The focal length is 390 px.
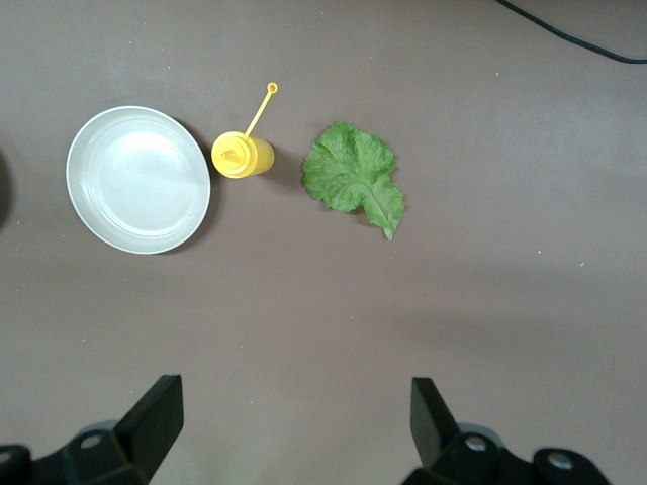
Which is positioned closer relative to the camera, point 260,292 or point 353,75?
point 353,75

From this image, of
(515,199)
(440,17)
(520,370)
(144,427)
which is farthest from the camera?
(520,370)

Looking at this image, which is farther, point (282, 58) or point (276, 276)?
point (276, 276)

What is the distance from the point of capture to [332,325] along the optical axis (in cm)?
58.4

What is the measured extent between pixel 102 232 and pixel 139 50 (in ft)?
0.828

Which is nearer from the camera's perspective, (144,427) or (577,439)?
(144,427)

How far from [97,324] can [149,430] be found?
1.856 ft

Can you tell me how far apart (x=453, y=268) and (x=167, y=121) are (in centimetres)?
43.9

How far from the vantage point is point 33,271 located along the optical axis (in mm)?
584

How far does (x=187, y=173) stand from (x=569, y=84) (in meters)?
0.521

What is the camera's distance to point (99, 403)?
2.055 feet

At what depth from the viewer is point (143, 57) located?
516 millimetres

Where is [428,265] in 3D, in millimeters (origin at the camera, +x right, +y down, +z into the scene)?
(146, 30, 561)

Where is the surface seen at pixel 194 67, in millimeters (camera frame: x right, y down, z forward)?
(-175, -235, 516)

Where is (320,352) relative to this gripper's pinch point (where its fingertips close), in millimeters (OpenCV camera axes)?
(3, 104, 430)

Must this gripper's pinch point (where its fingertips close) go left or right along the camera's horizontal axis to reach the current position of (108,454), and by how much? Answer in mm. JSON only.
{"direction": "left", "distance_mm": 46}

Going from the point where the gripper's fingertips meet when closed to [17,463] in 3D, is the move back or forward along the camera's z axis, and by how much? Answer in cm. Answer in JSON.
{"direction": "back", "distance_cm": 6.7}

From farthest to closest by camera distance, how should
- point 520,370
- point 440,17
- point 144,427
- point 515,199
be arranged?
1. point 520,370
2. point 515,199
3. point 440,17
4. point 144,427

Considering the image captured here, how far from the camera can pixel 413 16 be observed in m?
0.495

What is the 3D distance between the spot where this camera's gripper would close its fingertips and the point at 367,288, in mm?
413

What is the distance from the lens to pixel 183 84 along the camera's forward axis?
0.521 meters

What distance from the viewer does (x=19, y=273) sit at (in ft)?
1.920

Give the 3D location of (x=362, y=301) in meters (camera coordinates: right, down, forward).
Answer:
(0.053, 0.084, 0.575)

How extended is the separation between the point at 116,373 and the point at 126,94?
42.2 cm

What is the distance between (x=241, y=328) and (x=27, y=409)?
388 mm

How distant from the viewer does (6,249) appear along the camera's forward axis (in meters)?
0.578

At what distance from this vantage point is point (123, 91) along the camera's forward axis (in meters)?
0.525
